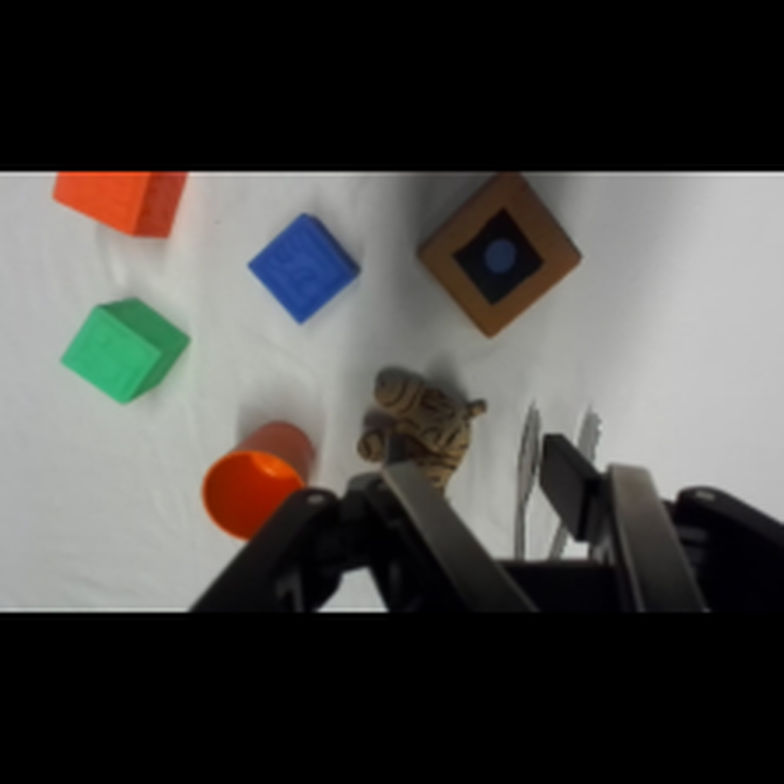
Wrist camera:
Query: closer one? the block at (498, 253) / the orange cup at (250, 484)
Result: the block
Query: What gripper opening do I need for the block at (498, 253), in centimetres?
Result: about 8.8 centimetres
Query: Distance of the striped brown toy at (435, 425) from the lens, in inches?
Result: about 12.8 inches
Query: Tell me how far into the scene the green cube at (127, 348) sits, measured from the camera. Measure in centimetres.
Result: about 32.2 centimetres
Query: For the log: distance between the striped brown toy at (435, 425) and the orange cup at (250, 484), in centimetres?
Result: about 18.1 centimetres
